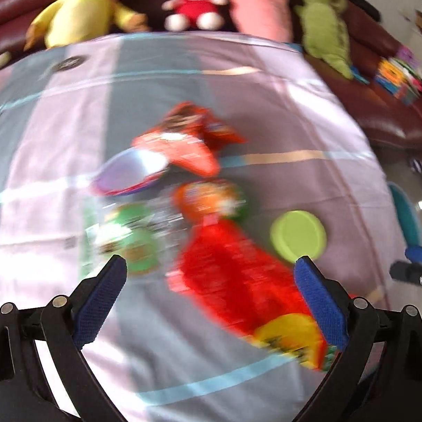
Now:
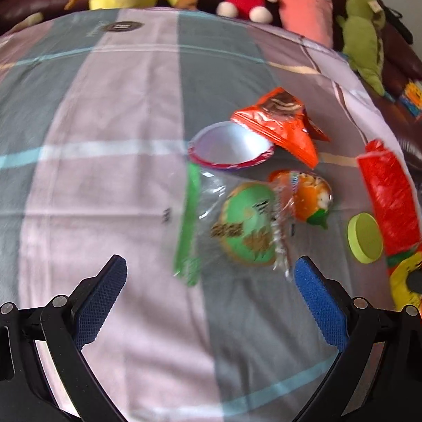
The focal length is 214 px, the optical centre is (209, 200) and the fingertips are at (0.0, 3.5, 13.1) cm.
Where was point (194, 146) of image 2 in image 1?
[100, 176]
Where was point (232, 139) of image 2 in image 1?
[131, 165]
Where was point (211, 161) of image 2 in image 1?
[108, 190]
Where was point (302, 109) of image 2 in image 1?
[202, 119]
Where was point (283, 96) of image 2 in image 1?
[187, 110]
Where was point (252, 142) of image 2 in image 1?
[149, 164]
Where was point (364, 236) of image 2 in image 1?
[293, 234]
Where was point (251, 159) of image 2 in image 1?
[142, 181]
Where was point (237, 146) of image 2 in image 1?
[134, 171]
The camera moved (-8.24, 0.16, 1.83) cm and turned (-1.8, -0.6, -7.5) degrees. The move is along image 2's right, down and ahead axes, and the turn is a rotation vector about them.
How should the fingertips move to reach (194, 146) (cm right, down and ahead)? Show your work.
In image 1: (100, 176)
Lens distortion: too large to triangulate
Depth ≈ 15.6 cm
Right of the camera ≈ -1.1 cm
Down from the camera ≈ -4.1 cm
From the fingertips = (right, down, depth) − fingertips = (-1.1, -4.1, 15.6) − (0.0, 3.5, 13.1) = (-1.1, -7.6, 2.5) cm
Would closing now pinch that exact spot? no
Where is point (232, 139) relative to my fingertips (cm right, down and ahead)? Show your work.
In image 1: (131, 165)
Lens distortion: small
With the camera's turn undone = (131, 165) rotated by (1.8, 0.6, 7.5) degrees = (139, 148)
Parallax in x = 139 − 232 = -93 px
Pixels from centre = 139 − 209 = -70 px
Depth = (focal length × move right − pixels from centre × move ahead) / parallax = (214 × (-8.24) − (-70) × 1.83) / (-93) = (-1763.36 − (-128.1)) / (-93) = -1635.26 / (-93) = 17.6 cm
Right of the camera ≈ 2.0 cm
Down from the camera ≈ -5.1 cm
From the fingertips = (right, down, depth) − fingertips = (2.0, -5.1, 17.6) − (0.0, 3.5, 13.1) = (2.0, -8.6, 4.5) cm
Would closing now pinch that exact spot? no
